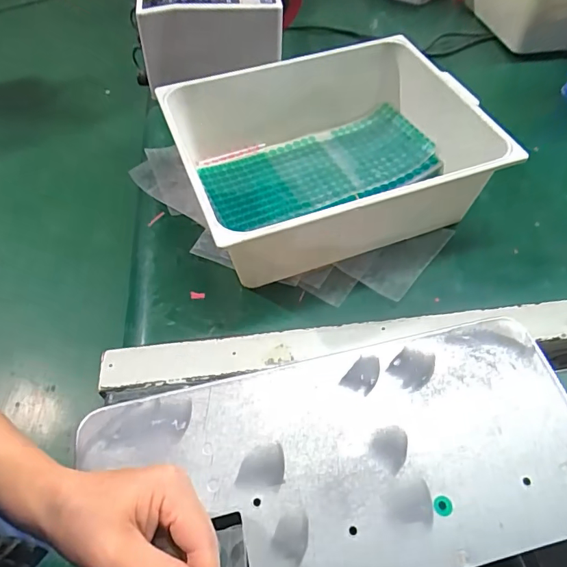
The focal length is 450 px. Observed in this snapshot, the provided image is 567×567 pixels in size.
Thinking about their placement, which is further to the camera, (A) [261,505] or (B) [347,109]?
(B) [347,109]

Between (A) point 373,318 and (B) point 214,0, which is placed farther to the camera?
(B) point 214,0

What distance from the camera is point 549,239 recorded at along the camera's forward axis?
1.916 ft

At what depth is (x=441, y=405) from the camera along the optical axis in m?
0.321

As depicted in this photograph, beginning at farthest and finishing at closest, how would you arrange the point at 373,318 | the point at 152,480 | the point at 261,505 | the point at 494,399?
the point at 373,318, the point at 494,399, the point at 261,505, the point at 152,480

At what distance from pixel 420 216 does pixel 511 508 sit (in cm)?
32.2

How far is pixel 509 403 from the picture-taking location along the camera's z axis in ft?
1.057

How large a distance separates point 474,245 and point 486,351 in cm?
26.2

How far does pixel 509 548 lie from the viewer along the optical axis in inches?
10.72

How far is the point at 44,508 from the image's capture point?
0.230m

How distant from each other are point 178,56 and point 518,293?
0.757m

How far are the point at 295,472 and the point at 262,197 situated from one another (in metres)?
0.382

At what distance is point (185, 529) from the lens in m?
0.226

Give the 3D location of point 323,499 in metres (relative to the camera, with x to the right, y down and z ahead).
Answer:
(0.026, 0.139, 0.289)

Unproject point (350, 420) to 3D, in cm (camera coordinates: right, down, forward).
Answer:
(4.7, 9.7, 31.8)

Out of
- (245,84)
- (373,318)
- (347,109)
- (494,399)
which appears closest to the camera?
(494,399)

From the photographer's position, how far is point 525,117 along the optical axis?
805 millimetres

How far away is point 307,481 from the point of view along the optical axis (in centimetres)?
29.5

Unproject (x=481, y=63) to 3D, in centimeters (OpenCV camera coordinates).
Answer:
(39.5, -43.8, 89.5)

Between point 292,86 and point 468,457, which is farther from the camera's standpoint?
point 292,86

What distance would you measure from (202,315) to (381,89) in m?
0.425

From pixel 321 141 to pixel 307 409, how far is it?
0.457 metres

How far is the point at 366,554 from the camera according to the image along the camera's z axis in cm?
27.1
